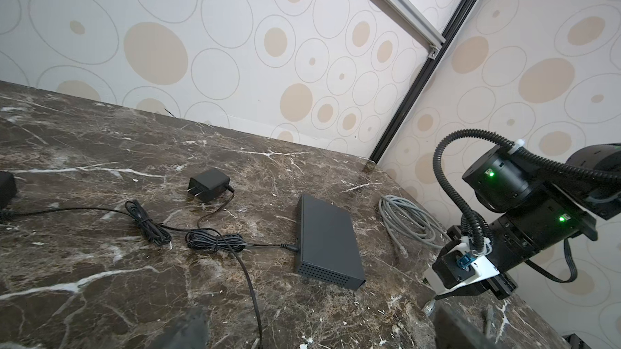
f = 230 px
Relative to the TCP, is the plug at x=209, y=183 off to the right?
nope
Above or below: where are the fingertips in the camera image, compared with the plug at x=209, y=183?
below
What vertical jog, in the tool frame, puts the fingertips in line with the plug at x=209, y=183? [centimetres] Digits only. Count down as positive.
5.6
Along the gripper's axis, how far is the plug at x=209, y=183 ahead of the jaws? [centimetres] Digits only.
25.0
